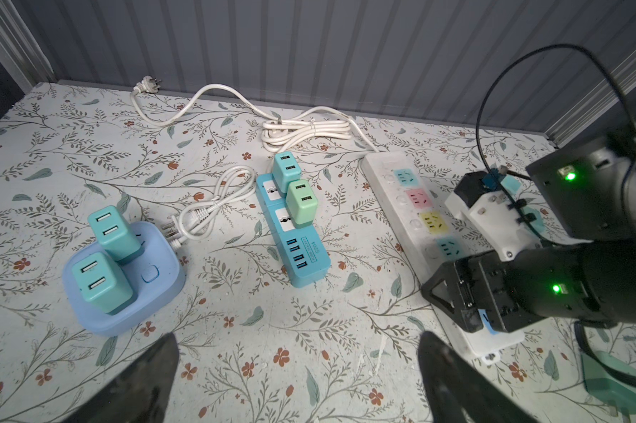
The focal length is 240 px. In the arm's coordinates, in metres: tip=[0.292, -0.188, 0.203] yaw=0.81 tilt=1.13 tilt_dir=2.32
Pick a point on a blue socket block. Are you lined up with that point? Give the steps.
Blue socket block: at (97, 273)
Spot straight below the gripper: (269, 386)
Offset right in the image ~ -0.157 m
Offset up in the image ~ 0.070 m
Image right, in the arm's axes = (cos(yaw), sin(yaw)) = (cos(0.81), sin(0.81)) = (0.689, 0.724)
Image up, in the arm's axes = (-sin(yaw), cos(yaw)) = (-0.724, 0.689)
Move = offset right * image right + offset up * image up = -0.157 * (0.689, 0.724) + 0.070 * (-0.724, 0.689) = (-0.159, -0.065) m
Goal = tip + move = (0.292, -0.188) + (-0.159, -0.065) = (0.133, -0.253) m
Distance to move = sqrt((-0.159)**2 + (-0.065)**2) = 0.172 m
Lined up (within 0.02 m)? 0.172 >= 0.02, so no
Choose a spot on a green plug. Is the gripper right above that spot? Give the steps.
Green plug: at (300, 198)
Spot straight below the gripper: (269, 386)
Offset right in the image ~ 0.023 m
Offset up in the image ~ 0.167 m
Image right, in the arm's axes = (cos(yaw), sin(yaw)) = (cos(0.81), sin(0.81)) = (0.689, 0.724)
Image up, in the arm's axes = (-sin(yaw), cos(yaw)) = (-0.724, 0.689)
Move = offset right * image right + offset up * image up = 0.023 * (0.689, 0.724) + 0.167 * (-0.724, 0.689) = (-0.105, 0.132) m
Goal = tip + move = (0.292, -0.188) + (-0.105, 0.132) = (0.187, -0.056) m
Distance to move = sqrt((-0.105)**2 + 0.132**2) = 0.169 m
Lined up (within 0.02 m)? 0.169 >= 0.02, so no
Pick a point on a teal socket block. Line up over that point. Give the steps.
Teal socket block: at (286, 167)
Spot straight below the gripper: (269, 386)
Offset right in the image ~ 0.005 m
Offset up in the image ~ 0.213 m
Image right, in the arm's axes = (cos(yaw), sin(yaw)) = (cos(0.81), sin(0.81)) = (0.689, 0.724)
Image up, in the arm's axes = (-sin(yaw), cos(yaw)) = (-0.724, 0.689)
Move = offset right * image right + offset up * image up = 0.005 * (0.689, 0.724) + 0.213 * (-0.724, 0.689) = (-0.151, 0.150) m
Goal = tip + move = (0.292, -0.188) + (-0.151, 0.150) = (0.141, -0.038) m
Distance to move = sqrt((-0.151)**2 + 0.150**2) = 0.213 m
Lined up before moving (within 0.02 m)? 0.213 >= 0.02, so no
